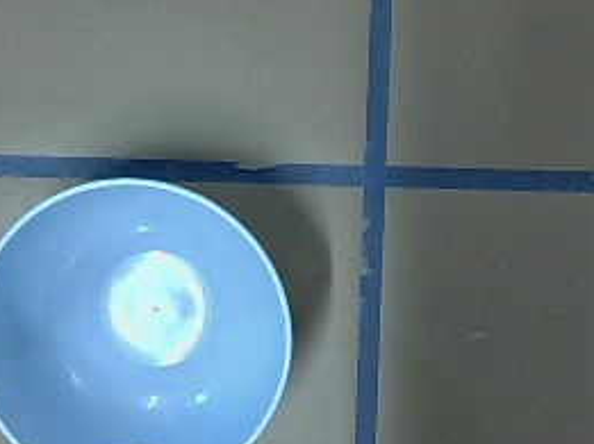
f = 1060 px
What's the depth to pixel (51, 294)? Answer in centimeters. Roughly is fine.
49 centimeters
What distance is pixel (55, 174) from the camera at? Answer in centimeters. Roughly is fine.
50 centimeters
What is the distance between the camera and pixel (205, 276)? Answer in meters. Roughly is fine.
0.50 meters
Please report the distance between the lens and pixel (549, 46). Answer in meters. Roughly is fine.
0.48 meters
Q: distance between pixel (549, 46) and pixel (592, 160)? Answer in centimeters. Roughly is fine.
6 centimeters
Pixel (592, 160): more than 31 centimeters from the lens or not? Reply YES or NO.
YES
